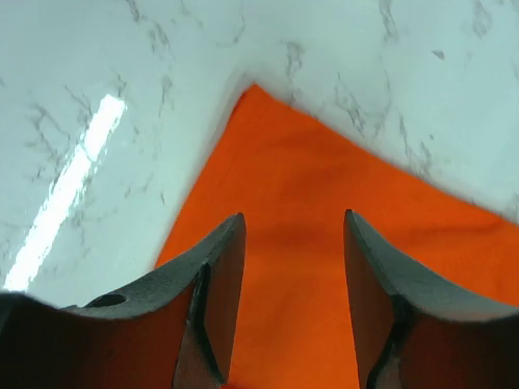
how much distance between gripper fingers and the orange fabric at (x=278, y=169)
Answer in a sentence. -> The gap from the gripper tips to the orange fabric at (x=278, y=169) is around 135 mm.
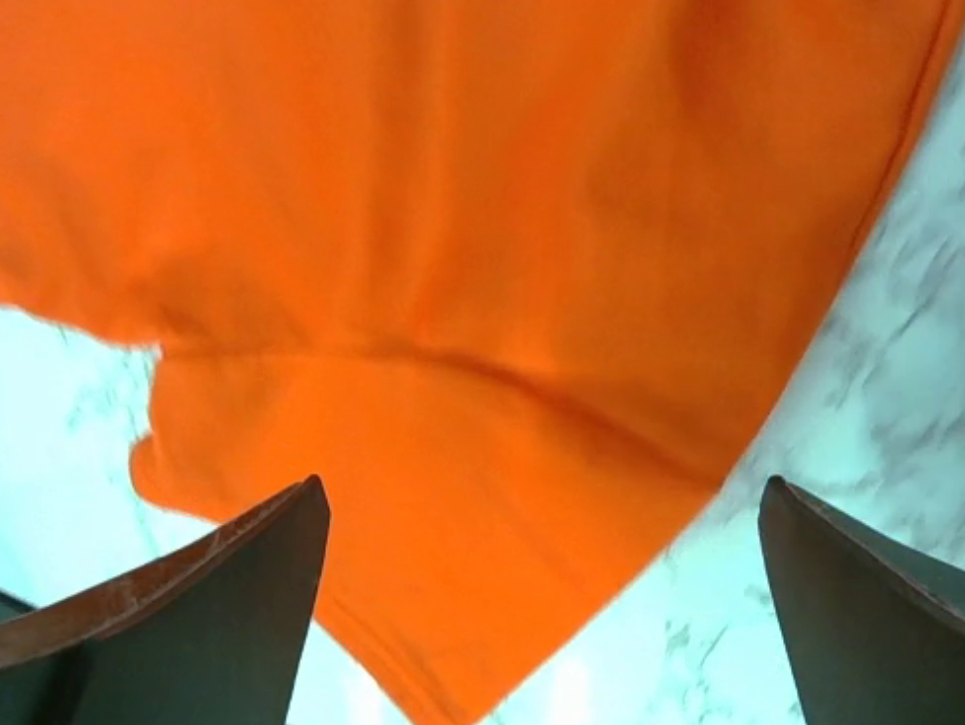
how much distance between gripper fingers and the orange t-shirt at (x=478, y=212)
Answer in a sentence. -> The gap from the gripper tips to the orange t-shirt at (x=478, y=212) is around 86 mm.
